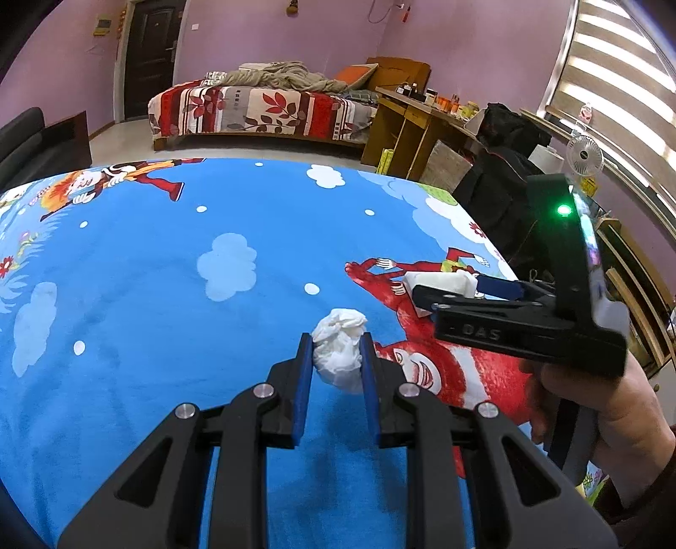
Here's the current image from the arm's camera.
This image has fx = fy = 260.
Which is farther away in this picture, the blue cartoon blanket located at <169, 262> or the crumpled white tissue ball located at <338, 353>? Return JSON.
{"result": "blue cartoon blanket"}
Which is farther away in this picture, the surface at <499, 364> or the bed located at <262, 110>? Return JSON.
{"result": "bed located at <262, 110>"}
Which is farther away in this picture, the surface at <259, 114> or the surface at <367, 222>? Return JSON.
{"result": "surface at <259, 114>"}
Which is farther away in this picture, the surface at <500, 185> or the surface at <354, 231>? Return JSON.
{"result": "surface at <500, 185>"}
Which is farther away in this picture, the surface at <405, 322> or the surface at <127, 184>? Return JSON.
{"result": "surface at <127, 184>"}
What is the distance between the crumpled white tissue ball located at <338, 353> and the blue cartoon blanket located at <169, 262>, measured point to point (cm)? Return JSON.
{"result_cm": 18.0}
